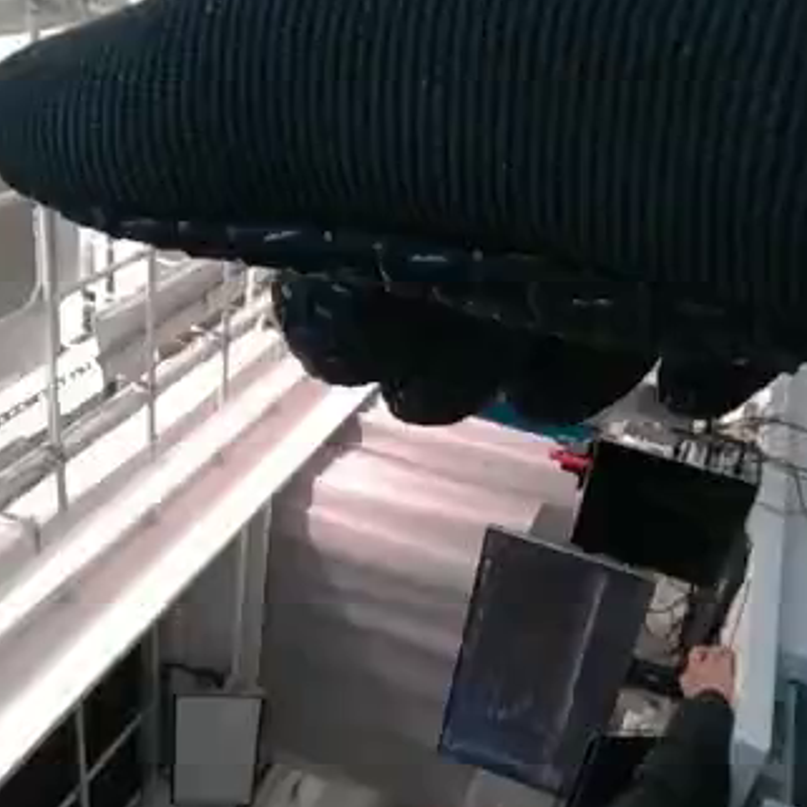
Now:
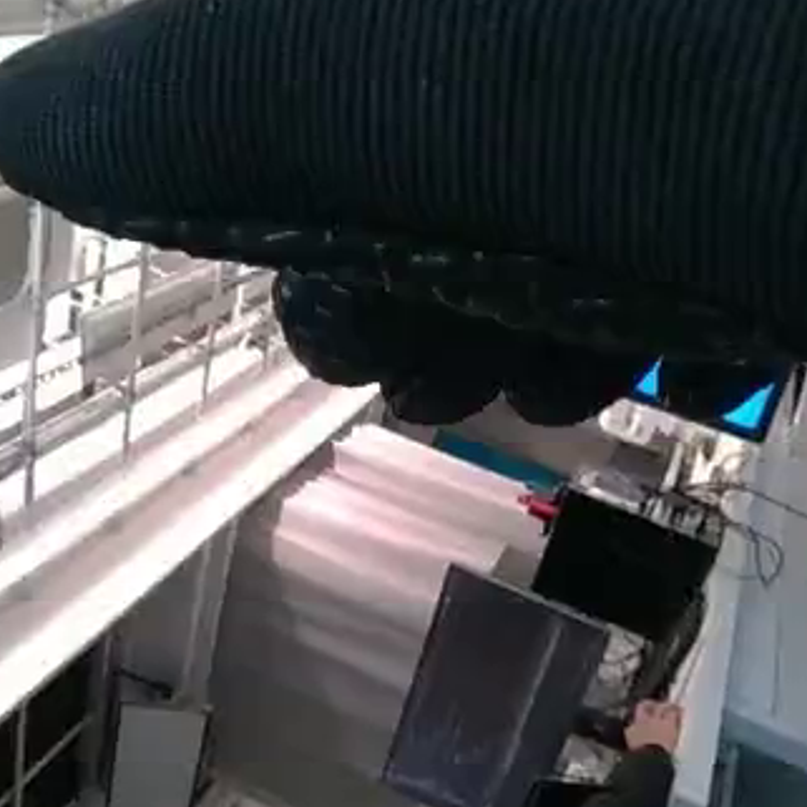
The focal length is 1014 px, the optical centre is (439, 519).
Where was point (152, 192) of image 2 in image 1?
on the gripper
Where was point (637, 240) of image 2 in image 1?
on the gripper
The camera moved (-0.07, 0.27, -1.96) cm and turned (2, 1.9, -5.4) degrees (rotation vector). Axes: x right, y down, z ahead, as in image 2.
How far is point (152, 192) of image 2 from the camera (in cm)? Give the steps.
In image 1: it moves with the camera, so can't triangulate
Estimated depth: about 7.5 cm
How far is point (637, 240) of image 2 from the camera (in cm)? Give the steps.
In image 1: it moves with the camera, so can't triangulate
Estimated depth: about 6.2 cm
